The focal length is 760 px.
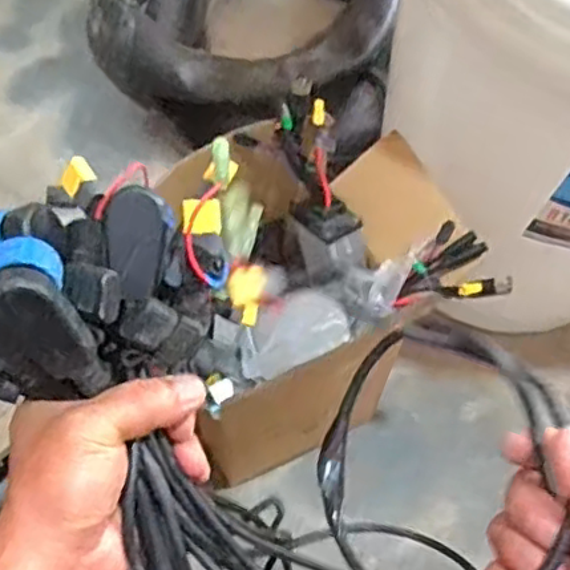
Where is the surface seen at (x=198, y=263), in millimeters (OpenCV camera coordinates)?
(-39, -9, 346)

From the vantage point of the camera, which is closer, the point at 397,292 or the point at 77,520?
the point at 77,520

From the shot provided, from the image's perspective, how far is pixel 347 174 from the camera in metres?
0.700

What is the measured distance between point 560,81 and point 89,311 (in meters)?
0.461

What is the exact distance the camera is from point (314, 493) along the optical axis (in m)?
0.890

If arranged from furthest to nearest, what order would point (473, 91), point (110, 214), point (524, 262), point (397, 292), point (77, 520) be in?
point (524, 262) > point (473, 91) > point (397, 292) > point (110, 214) > point (77, 520)

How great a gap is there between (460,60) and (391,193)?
0.436 feet

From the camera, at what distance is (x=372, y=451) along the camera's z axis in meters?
0.914

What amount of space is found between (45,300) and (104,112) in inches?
32.73

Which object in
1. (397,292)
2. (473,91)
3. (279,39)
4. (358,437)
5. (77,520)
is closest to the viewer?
(77,520)

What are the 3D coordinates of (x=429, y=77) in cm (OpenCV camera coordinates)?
(13.6, -19.2, 74.6)

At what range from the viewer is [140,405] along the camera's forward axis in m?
0.345

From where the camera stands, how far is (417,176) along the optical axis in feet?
2.231

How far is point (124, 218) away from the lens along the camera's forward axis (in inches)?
14.05

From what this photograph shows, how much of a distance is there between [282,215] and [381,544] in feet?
1.285

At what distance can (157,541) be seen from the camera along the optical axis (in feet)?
1.162

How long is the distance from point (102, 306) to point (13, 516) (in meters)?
0.100

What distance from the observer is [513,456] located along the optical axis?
1.115ft

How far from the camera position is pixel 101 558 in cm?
33.4

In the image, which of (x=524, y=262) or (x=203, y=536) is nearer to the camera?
(x=203, y=536)

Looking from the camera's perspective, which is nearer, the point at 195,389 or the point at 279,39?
the point at 195,389

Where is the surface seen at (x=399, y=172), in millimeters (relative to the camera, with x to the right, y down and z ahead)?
(100, -97, 685)

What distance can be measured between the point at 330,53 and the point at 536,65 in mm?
453
